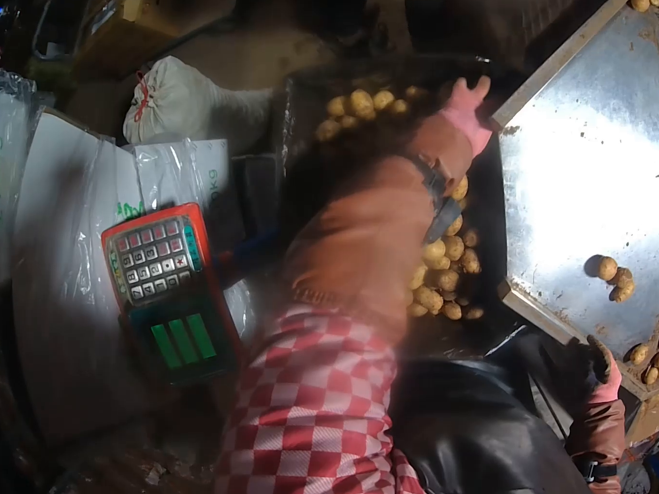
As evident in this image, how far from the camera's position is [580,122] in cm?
31.7

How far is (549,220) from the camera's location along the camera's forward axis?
1.246ft

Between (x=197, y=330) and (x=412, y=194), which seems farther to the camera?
(x=197, y=330)

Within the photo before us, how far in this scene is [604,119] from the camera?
0.299 meters

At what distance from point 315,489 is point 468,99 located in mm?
455

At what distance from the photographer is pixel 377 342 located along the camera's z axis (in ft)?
0.630

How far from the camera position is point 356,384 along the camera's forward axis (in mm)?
164

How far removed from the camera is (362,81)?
1.465 feet

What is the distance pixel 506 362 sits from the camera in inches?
20.18

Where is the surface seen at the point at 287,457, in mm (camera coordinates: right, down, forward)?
(-26, 103, 120)

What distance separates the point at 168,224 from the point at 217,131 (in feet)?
2.313

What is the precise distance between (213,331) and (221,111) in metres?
0.816

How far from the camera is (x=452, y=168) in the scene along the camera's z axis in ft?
1.082

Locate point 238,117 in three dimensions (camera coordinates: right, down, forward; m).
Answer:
(-0.364, -0.480, 1.021)

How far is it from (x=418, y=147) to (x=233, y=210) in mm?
471

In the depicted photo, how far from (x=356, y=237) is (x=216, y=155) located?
0.515m

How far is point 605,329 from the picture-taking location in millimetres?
378

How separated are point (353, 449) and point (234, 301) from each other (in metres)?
0.506

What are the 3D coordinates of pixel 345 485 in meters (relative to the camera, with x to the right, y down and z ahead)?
(0.001, 0.117, 0.111)
